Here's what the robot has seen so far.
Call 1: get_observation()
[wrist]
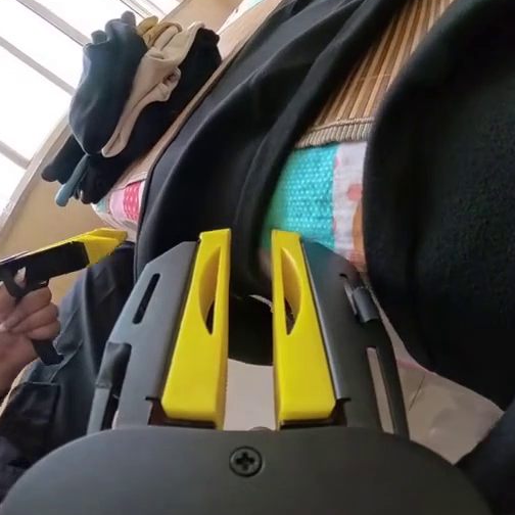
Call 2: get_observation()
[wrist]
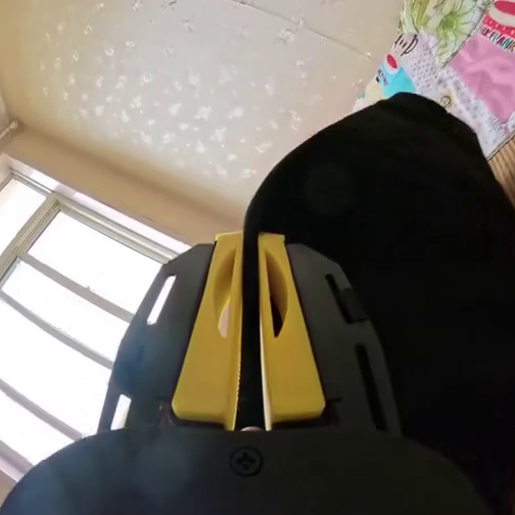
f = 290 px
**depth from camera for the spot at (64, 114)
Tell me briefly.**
Around 177.8 centimetres.

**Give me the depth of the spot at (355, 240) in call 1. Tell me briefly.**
Looks like 14.7 centimetres.

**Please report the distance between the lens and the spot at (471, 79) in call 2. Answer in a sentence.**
It's about 41.6 centimetres away.

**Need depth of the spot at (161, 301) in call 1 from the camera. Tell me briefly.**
Depth: 8.6 centimetres.

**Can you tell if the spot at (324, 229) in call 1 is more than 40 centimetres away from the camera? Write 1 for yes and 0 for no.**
0

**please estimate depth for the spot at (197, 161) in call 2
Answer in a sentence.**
It's 181.4 centimetres away.

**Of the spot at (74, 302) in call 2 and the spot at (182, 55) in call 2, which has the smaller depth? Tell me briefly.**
Should be the spot at (182, 55) in call 2.

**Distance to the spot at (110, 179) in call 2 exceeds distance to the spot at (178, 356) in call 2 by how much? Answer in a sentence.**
My estimate is 204.3 centimetres.

